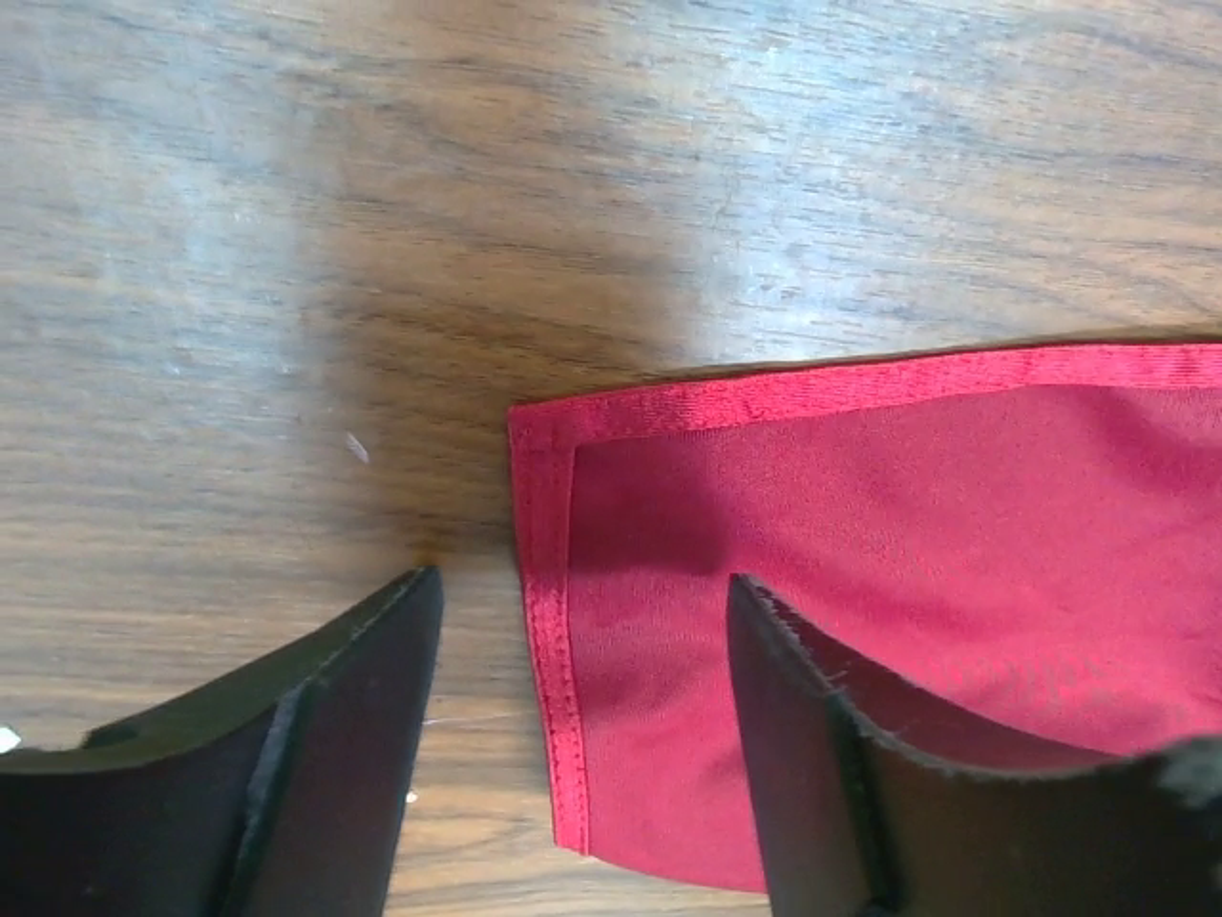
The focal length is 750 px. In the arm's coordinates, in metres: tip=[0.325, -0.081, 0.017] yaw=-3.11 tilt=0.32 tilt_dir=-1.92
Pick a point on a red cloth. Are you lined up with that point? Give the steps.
Red cloth: pixel (995, 520)
Where the gripper would land: (579, 568)
Error right in the picture ≈ 0.091 m
Error up in the picture ≈ 0.004 m
Picture right, in the arm's axes = (cos(yaw), sin(yaw)) = (cos(-3.11), sin(-3.11)) = (-1.000, -0.032)
Picture up, in the arm's axes = (-sin(yaw), cos(yaw)) = (0.032, -1.000)
Move = error right * picture right + error up * picture up = 0.091 * (-1.000, -0.032) + 0.004 * (0.032, -1.000) = (-0.091, -0.007) m
Goal = tip + move = (0.325, -0.081) + (-0.091, -0.007) = (0.234, -0.088) m
Length of the move = sqrt((-0.091)^2 + (-0.007)^2) = 0.091 m
Lined up (within 0.02 m)? 0.091 >= 0.02, so no
